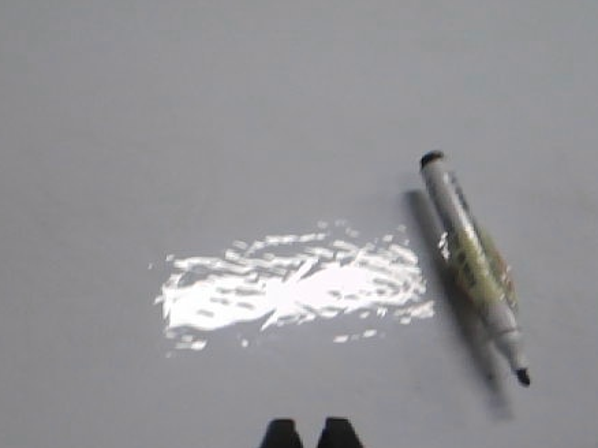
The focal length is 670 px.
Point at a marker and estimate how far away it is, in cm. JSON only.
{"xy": [479, 269], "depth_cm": 31.7}
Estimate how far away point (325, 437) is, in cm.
10.2
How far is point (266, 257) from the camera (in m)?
0.314
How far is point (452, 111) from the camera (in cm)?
38.3
